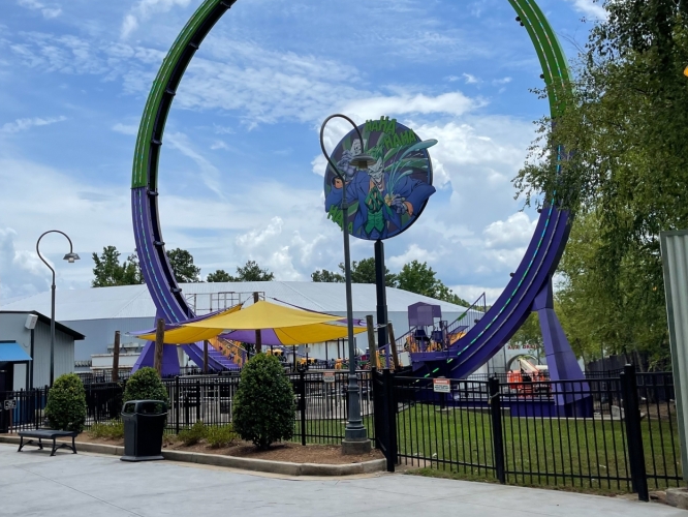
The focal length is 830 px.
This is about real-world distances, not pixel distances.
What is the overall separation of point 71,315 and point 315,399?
4371 centimetres

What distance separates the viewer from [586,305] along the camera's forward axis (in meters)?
35.2

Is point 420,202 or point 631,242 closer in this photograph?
point 631,242

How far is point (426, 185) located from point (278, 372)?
59.0 ft

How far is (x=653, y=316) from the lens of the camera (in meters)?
23.3

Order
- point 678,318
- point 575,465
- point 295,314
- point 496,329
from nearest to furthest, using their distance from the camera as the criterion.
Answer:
point 678,318
point 575,465
point 295,314
point 496,329

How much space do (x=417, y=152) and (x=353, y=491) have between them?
22384 mm

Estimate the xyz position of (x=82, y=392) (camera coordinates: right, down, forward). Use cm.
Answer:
(-660, 337, 2097)

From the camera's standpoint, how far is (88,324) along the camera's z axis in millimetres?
63498

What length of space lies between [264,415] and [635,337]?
2191 centimetres

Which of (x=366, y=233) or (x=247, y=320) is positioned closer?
(x=247, y=320)

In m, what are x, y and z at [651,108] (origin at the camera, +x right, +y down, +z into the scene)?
(5.23, -2.56, 14.19)

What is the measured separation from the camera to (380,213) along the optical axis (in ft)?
108

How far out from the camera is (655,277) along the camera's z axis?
59.9 ft

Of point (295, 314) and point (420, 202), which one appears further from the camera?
point (420, 202)

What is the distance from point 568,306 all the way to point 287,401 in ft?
97.0

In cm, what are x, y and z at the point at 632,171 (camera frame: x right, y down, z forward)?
(565, -171, 1634)

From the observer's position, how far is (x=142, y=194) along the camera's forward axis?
131ft

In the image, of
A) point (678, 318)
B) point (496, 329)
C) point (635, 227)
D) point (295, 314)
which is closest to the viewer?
point (678, 318)

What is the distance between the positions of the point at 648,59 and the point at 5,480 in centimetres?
1283

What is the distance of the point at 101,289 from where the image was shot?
76.7m

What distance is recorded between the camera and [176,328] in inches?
1060

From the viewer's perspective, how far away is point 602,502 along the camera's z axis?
372 inches
